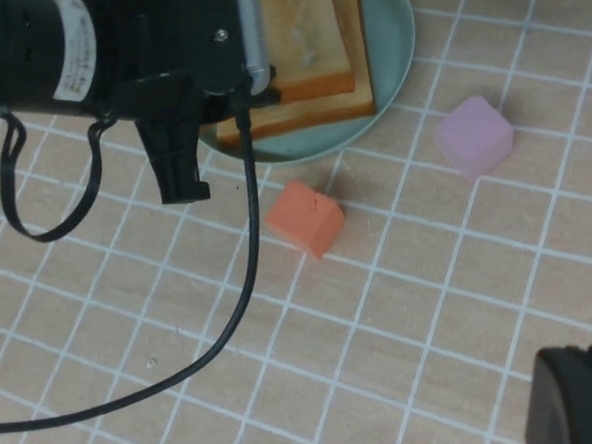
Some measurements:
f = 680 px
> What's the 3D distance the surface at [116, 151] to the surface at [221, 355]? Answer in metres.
They're about 0.188 m apart.
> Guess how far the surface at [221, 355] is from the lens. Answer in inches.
Somewhere near 17.8 in.
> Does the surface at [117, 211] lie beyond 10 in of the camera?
yes
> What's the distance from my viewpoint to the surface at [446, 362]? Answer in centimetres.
About 41.3 cm.
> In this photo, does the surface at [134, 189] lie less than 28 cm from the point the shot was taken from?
no
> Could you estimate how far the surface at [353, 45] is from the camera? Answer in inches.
Roughly 19.1 in.
